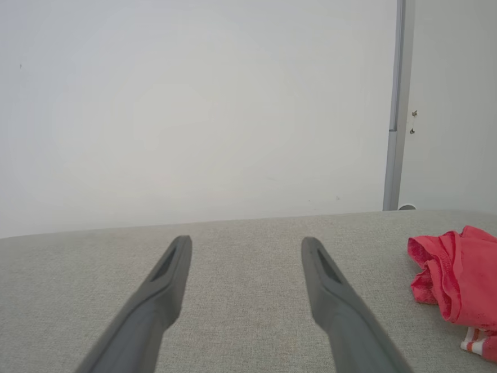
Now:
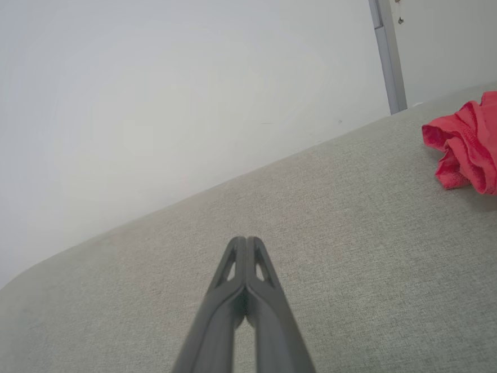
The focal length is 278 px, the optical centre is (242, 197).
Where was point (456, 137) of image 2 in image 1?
[435, 260]
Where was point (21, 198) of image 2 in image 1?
[16, 169]
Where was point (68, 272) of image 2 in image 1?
[40, 261]
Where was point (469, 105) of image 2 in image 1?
[451, 234]
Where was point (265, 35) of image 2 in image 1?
[295, 105]
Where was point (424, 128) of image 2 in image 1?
[410, 239]
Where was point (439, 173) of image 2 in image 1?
[414, 285]
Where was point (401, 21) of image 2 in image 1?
[412, 131]
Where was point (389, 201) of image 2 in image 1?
[366, 297]
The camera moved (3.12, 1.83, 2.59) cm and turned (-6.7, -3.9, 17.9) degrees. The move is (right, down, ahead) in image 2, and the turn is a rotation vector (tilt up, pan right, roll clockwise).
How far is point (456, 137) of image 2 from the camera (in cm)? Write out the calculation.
In image 1: (435, 260)
Lens distortion: small
Corrected for the turn = (435, 260) rotated by (6.7, 3.9, -17.9) degrees = (468, 162)
Shift in y = 162 − 137 = 25 px
Pixels from centre = 162 − 197 = -35 px
Depth = (focal length × move down − pixels from centre × move ahead) ÷ shift = (278 × 1.83 − (-35) × 2.59) ÷ 25 = (508.74 − (-90.65)) ÷ 25 = 599.39 ÷ 25 = 24.0 cm
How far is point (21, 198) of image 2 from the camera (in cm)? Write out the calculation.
In image 1: (16, 169)
Lens distortion: small
Corrected for the turn = (16, 169) rotated by (6.7, 3.9, -17.9) degrees = (42, 204)
Shift in x = 42 − 21 = 21 px
Pixels from centre = 42 − 242 = -200 px
Depth = (focal length × move right − pixels from centre × move ahead) ÷ shift = (278 × 3.12 − (-200) × 2.59) ÷ 21 = (867.36 − (-518)) ÷ 21 = 1385.36 ÷ 21 = 66.0 cm
